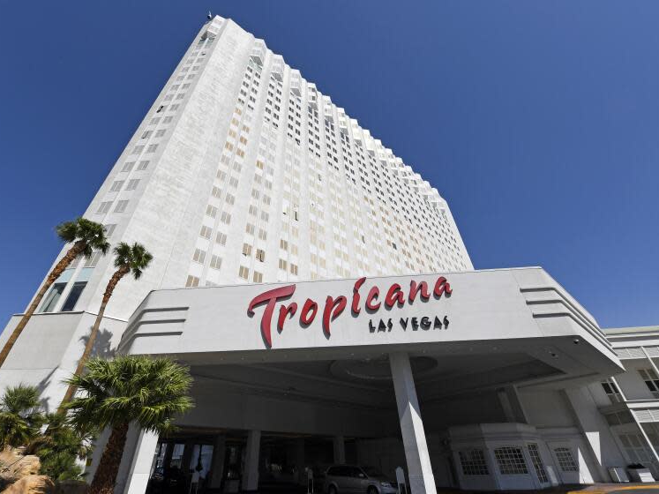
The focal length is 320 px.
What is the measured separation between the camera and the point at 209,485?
1146 inches

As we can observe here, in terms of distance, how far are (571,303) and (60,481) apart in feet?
94.1

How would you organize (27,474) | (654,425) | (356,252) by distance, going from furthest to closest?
(356,252) > (654,425) > (27,474)

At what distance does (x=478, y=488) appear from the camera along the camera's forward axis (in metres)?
24.1

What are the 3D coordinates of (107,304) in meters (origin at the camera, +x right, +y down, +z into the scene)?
(-18.13, 4.68, 25.34)

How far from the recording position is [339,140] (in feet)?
228

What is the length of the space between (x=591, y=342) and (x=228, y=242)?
3192 cm

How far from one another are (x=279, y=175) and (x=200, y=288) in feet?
99.8

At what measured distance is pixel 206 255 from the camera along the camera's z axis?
108ft

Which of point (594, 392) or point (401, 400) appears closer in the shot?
point (401, 400)

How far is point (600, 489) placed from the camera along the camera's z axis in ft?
72.2

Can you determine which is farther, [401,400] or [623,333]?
[623,333]

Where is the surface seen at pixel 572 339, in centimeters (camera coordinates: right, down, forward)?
(1310, 498, 1767)

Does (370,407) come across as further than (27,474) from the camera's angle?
Yes

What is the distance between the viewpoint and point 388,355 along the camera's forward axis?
20.1 metres

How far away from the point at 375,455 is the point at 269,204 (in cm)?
3249

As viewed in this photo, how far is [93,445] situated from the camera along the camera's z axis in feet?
63.0

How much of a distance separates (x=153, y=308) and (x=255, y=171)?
28.6 meters

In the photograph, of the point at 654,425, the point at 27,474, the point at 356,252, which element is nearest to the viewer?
the point at 27,474

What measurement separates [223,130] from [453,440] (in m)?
43.7

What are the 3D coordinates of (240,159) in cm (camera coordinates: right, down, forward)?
(-1246, -1225, 4386)

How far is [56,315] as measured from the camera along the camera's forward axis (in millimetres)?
24083

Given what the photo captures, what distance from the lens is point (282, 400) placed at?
30586 mm
